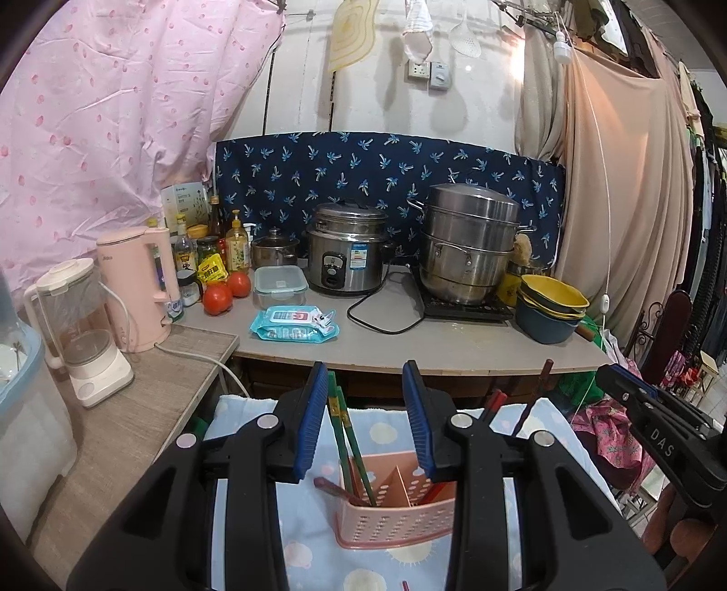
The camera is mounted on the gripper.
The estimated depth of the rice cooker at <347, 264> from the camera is 31.2 in.
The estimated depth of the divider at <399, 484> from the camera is 9.3 in.
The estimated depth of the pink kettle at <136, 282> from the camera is 16.2 in.
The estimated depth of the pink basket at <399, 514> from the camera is 7.5 in.
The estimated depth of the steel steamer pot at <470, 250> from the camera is 27.0 in.
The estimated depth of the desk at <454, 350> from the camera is 24.9 in.
